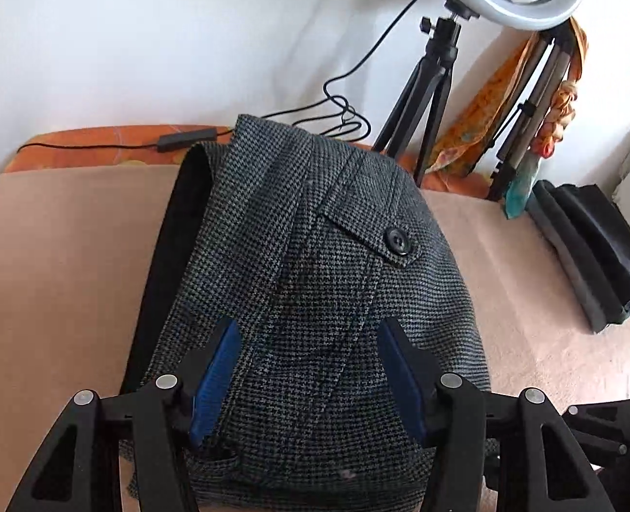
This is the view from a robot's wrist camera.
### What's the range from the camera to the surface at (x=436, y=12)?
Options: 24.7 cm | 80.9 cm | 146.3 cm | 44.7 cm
24.7 cm

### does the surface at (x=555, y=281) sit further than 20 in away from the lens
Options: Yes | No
No

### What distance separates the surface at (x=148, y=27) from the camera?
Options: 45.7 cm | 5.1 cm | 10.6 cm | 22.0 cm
22.0 cm

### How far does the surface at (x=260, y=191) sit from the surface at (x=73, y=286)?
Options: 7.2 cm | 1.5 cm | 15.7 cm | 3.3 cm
15.7 cm

